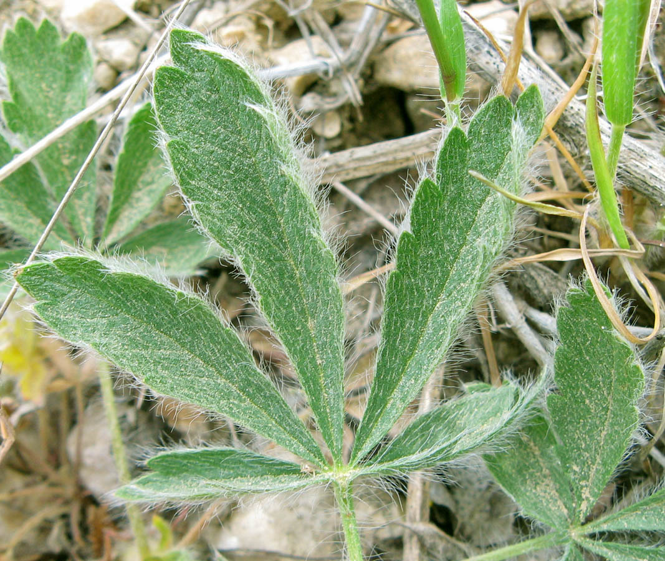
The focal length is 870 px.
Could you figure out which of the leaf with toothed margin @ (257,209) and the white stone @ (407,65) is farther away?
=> The white stone.
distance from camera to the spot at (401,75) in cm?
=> Approximately 10 cm.
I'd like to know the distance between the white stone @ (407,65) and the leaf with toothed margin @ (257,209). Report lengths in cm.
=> Approximately 4 cm.
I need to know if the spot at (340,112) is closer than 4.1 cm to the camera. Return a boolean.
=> False
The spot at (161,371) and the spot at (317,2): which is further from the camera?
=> The spot at (317,2).
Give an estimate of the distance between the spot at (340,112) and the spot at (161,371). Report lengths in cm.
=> Approximately 4 cm.
